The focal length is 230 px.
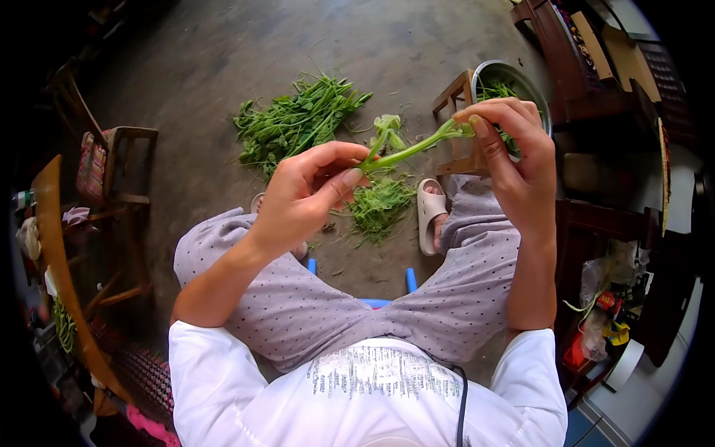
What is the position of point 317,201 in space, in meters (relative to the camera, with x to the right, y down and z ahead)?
(-0.035, -0.019, 0.184)

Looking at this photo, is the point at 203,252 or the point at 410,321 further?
the point at 410,321

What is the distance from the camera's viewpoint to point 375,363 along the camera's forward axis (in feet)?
0.912

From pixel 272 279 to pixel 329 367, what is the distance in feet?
0.631

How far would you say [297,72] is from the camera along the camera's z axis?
65.4cm

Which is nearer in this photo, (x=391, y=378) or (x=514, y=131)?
(x=514, y=131)

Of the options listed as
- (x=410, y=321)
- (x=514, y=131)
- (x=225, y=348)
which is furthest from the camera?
(x=410, y=321)

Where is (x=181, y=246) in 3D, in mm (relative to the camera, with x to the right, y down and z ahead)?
(-287, 36, 284)

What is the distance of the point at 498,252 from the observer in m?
0.313

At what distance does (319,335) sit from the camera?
40.0 cm

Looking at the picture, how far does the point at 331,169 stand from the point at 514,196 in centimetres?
16.9

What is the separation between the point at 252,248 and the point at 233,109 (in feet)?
2.413

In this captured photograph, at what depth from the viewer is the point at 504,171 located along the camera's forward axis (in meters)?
0.148

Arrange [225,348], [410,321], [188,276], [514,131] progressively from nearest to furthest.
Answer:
1. [514,131]
2. [225,348]
3. [188,276]
4. [410,321]

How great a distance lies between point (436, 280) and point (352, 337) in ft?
0.648

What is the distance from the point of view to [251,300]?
327 millimetres

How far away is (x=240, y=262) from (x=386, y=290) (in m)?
0.675

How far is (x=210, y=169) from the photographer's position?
68.7cm

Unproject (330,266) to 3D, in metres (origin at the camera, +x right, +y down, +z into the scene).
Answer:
(-0.104, 0.149, 0.787)

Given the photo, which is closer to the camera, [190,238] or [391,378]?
[391,378]

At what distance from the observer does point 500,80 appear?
0.417m

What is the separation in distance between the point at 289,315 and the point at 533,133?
426mm

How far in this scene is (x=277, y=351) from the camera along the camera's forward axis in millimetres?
352
